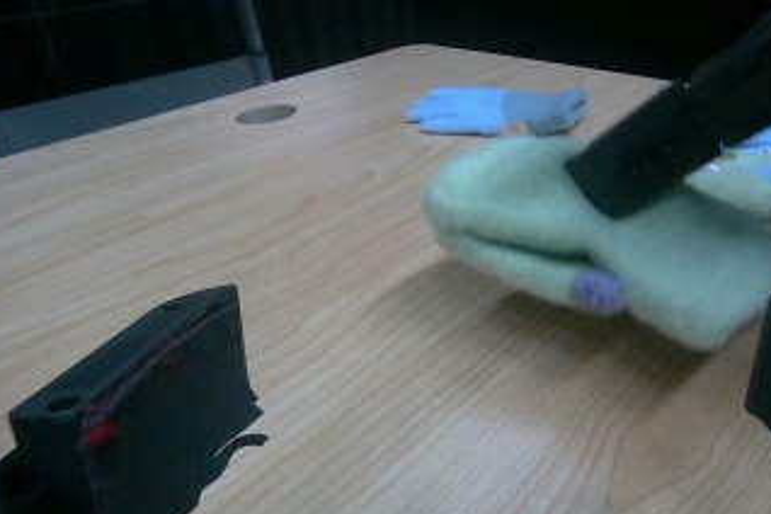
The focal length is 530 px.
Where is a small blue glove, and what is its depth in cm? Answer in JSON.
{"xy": [457, 110], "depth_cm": 38.3}
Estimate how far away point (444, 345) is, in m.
0.192
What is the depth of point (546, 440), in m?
0.156
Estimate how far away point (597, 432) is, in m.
0.158
